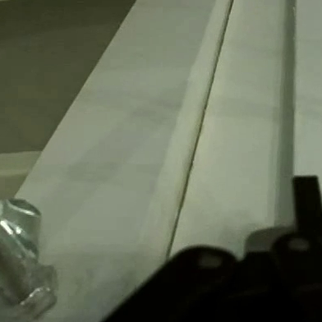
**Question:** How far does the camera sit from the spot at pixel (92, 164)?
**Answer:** The depth is 0.246 meters.

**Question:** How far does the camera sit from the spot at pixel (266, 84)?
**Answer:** The depth is 0.294 meters.

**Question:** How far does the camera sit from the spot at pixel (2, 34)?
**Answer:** The depth is 0.596 meters.

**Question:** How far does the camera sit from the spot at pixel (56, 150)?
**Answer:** The depth is 0.259 meters.

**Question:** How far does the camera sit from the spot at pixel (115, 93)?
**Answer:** The depth is 0.293 meters.

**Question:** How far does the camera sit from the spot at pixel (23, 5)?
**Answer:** The depth is 0.554 meters.

